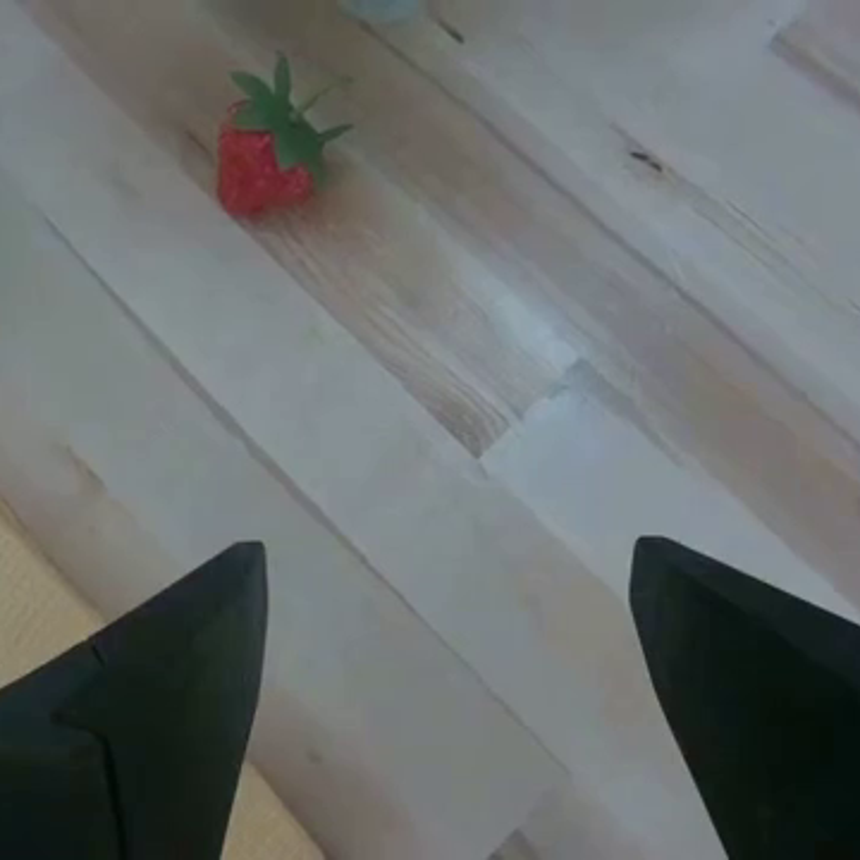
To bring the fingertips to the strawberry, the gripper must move 0.042 m left, 0.049 m up and 0.143 m forward.
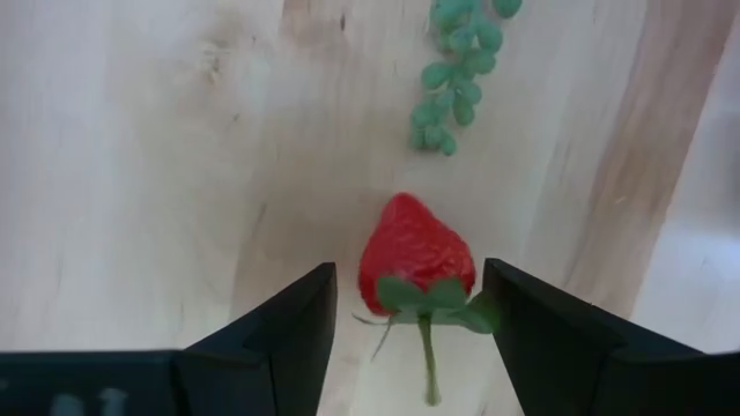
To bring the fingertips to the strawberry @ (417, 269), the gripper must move 0.000 m right, 0.012 m up and 0.017 m back.
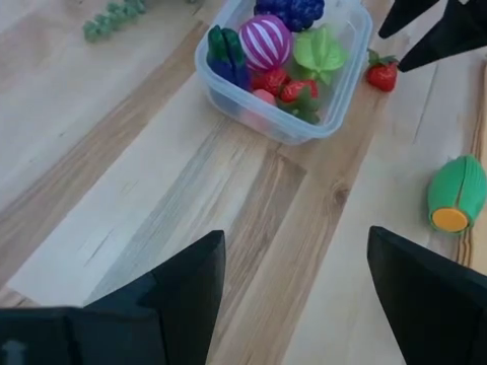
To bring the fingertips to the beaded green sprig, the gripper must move 0.145 m left, 0.089 m up and 0.209 m forward.
